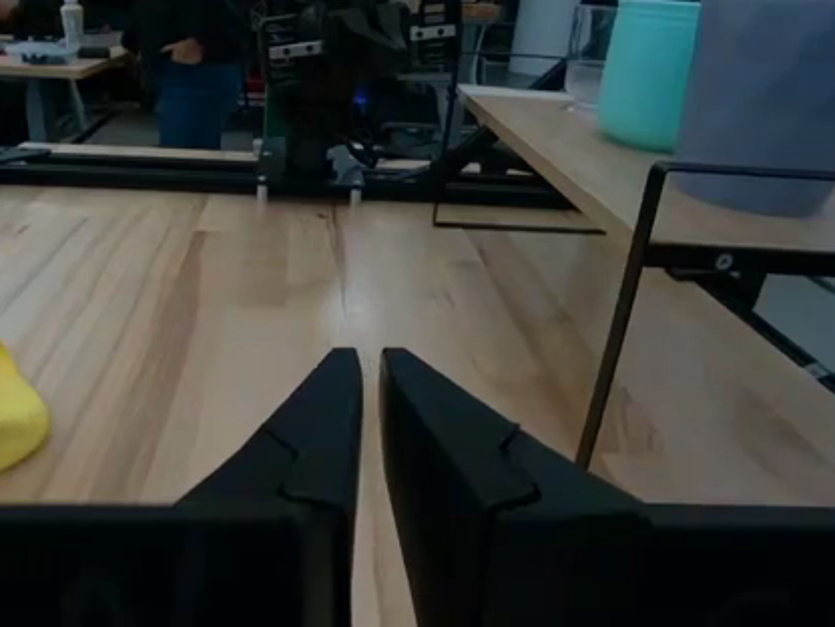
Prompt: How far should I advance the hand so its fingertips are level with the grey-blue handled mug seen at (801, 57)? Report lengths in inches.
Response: 8.1 inches

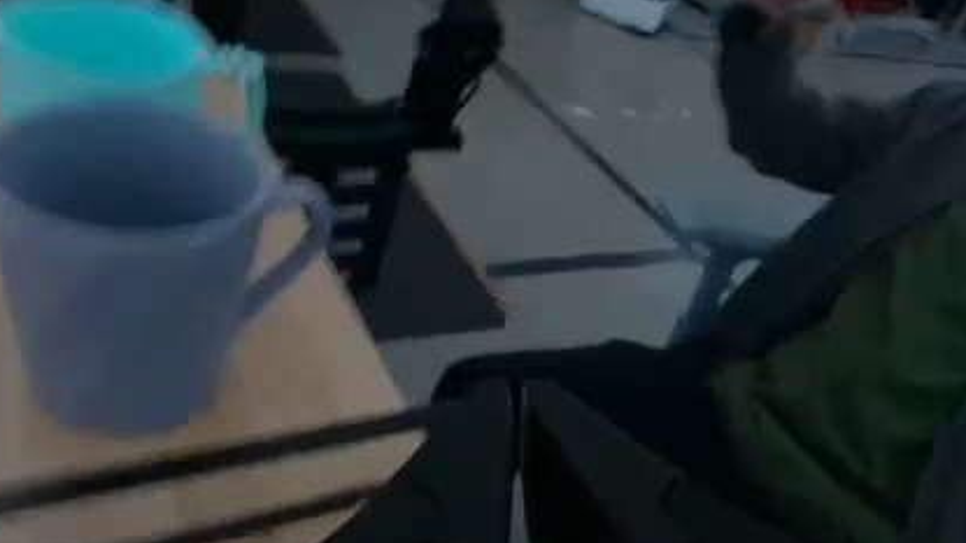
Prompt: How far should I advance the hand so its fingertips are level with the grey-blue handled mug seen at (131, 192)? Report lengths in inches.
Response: 7.1 inches

